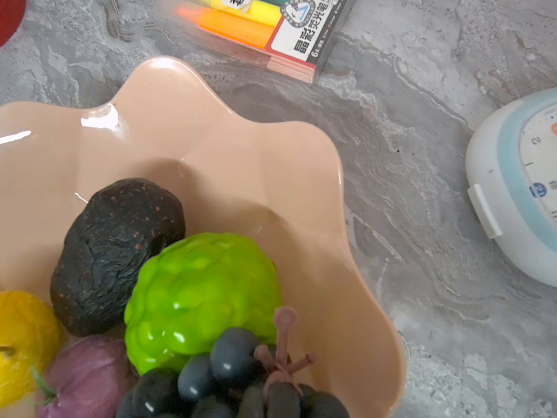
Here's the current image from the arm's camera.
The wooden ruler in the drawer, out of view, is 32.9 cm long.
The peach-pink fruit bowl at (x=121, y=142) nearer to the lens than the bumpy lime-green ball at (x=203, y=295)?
No
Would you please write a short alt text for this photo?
A peach-coloured scalloped bowl of fruit sits on a grey marbled surface near a pack of markers and a white and blue device.
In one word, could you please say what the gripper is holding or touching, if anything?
Nothing
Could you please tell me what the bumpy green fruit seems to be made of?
It seems to be made of shiny plastic.
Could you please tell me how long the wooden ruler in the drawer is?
The wooden ruler in the drawer is 32.9 cm long.
